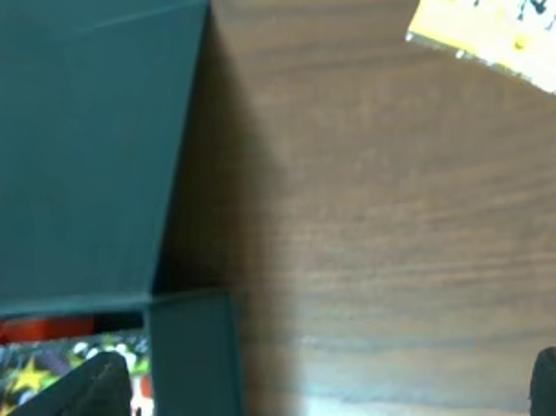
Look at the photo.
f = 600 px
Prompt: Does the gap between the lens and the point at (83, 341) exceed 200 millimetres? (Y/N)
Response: Y.

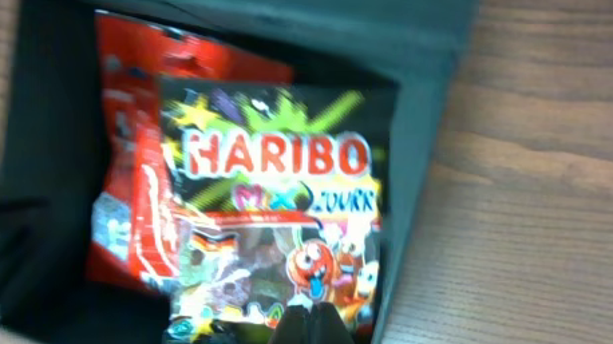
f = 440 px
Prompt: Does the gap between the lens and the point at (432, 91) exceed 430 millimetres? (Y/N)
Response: N.

